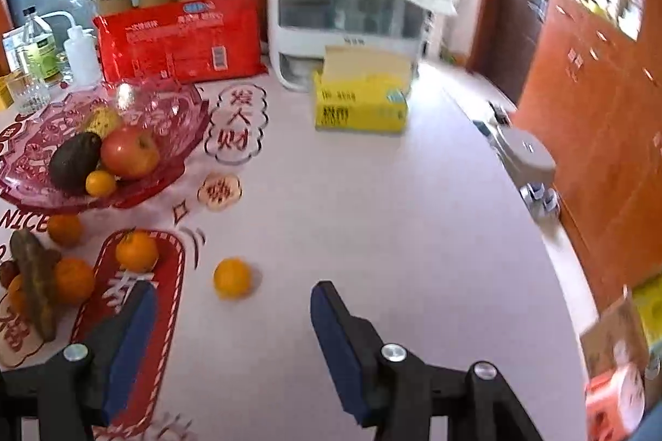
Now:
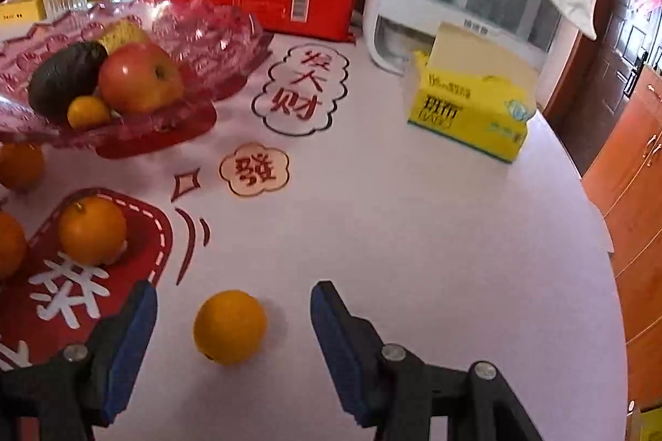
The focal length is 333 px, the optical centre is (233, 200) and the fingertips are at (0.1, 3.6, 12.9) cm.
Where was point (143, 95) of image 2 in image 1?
[136, 163]
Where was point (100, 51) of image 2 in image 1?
[96, 138]
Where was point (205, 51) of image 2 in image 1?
[162, 117]
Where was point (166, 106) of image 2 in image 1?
[155, 167]
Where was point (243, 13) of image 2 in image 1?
[183, 83]
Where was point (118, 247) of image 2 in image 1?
[154, 257]
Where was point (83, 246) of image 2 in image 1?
[135, 261]
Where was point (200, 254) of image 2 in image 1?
[203, 250]
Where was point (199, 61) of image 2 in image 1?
[161, 126]
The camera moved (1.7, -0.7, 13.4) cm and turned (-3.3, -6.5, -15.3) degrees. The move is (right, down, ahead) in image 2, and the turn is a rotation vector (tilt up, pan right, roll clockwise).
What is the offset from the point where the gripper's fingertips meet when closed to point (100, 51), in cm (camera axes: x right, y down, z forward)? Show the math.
Same point in image 1: (96, 138)
Lens distortion: too large to triangulate
Depth by eye ≈ 23.5 cm
Right of the camera ≈ -10.8 cm
Down from the camera ≈ -12.2 cm
From the fingertips = (right, down, depth) − fingertips = (-10.8, -12.2, 23.5) − (0.1, 3.6, 12.9) = (-10.9, -15.8, 10.6) cm
Between the fingers? no
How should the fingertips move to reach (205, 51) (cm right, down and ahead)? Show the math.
Same point in image 1: (162, 117)
Lens distortion: too large to triangulate
Depth by eye ≈ 30.5 cm
Right of the camera ≈ -2.8 cm
Down from the camera ≈ -14.8 cm
From the fingertips = (right, down, depth) − fingertips = (-2.8, -14.8, 30.5) − (0.1, 3.6, 12.9) = (-2.9, -18.4, 17.6) cm
Between the fingers? no
